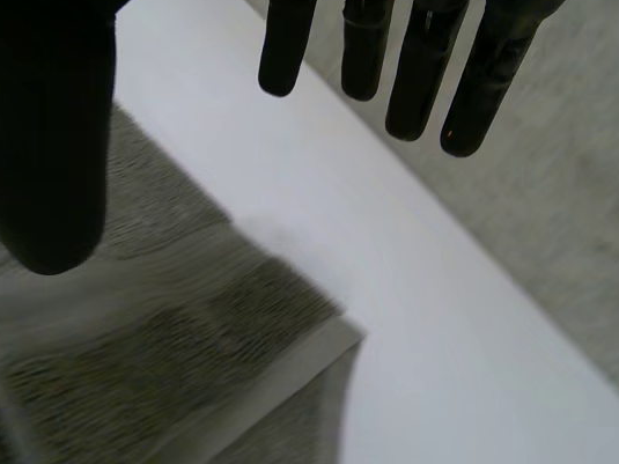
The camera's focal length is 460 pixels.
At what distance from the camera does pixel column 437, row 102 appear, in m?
~0.605 meters
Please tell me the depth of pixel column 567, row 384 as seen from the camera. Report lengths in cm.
~52.5 centimeters
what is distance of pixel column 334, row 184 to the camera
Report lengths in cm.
~51.0 centimeters
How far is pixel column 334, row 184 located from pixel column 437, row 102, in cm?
~20.7 centimeters
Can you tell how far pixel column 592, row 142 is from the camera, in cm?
~53.2 centimeters
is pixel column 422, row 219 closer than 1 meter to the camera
yes
